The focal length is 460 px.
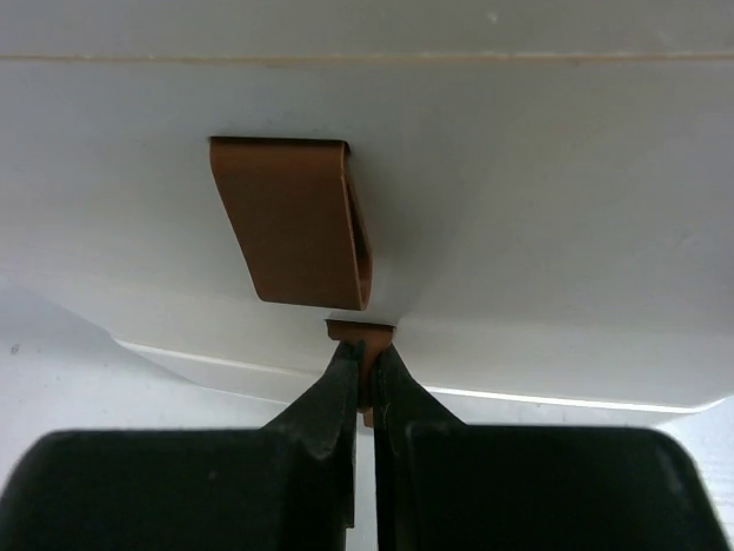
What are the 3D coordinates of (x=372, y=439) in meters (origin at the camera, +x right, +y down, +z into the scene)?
(0.003, 0.088, 0.246)

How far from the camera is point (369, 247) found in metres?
0.100

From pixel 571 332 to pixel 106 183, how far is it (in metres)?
0.119

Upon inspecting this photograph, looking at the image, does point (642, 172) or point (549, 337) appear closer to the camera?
point (642, 172)

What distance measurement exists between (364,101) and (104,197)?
6.5cm

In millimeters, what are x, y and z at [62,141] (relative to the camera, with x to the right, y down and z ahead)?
(-56, -25, 86)

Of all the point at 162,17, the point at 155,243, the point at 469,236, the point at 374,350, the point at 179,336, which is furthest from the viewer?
the point at 179,336

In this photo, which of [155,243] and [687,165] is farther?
[155,243]

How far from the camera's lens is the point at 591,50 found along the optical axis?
0.055m

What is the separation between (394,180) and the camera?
81mm

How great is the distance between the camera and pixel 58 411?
0.276 m

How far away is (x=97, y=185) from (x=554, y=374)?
14.8 centimetres

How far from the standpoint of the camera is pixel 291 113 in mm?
72

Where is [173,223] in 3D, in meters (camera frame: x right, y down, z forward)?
(-0.043, -0.012, 0.104)

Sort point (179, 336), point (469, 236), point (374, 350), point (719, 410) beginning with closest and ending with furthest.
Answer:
point (469, 236) → point (374, 350) → point (179, 336) → point (719, 410)

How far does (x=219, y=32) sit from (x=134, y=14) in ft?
0.038

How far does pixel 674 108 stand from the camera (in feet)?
0.197

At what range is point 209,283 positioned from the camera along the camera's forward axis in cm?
12.9

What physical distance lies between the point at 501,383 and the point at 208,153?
0.452 ft

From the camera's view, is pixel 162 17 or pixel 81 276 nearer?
pixel 162 17

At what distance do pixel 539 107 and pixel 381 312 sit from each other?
0.077 m

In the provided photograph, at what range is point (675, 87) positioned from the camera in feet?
0.188

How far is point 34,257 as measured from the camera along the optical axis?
0.133 m
